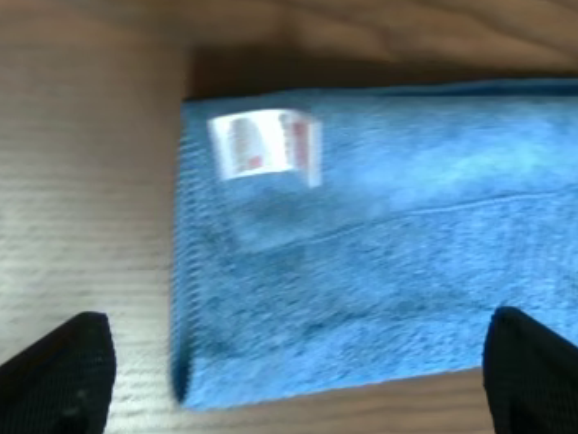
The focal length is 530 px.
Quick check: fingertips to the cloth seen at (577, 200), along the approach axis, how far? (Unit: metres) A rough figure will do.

0.13 metres

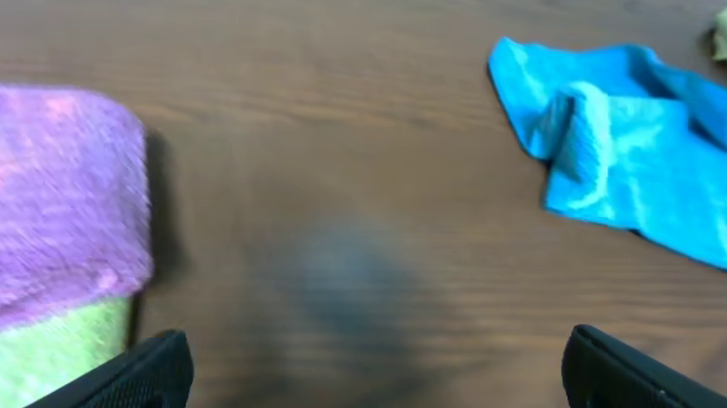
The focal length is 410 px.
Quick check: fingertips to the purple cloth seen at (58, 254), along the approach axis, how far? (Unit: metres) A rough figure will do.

0.06 metres

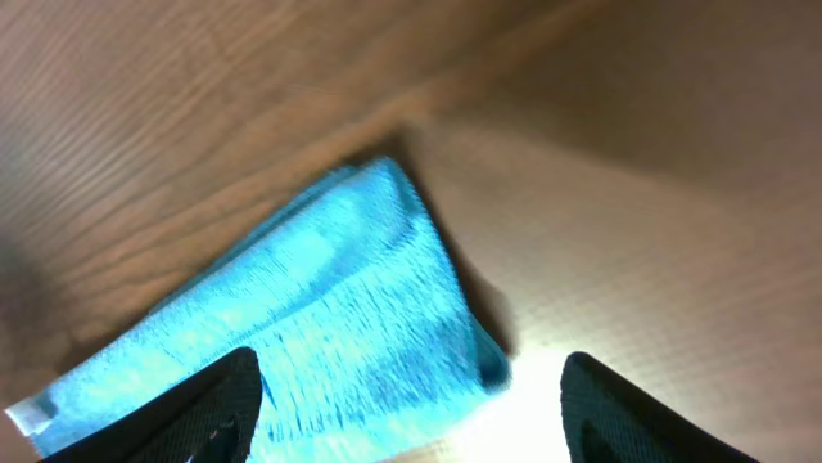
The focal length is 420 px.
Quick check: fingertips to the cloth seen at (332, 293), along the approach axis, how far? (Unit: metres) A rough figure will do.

0.09 metres

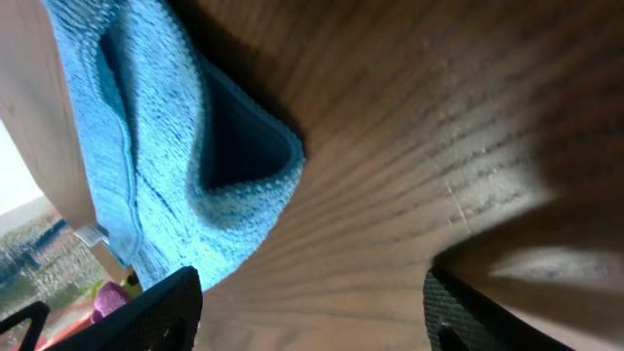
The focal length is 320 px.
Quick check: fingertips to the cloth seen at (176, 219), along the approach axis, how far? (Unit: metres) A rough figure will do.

0.09 metres

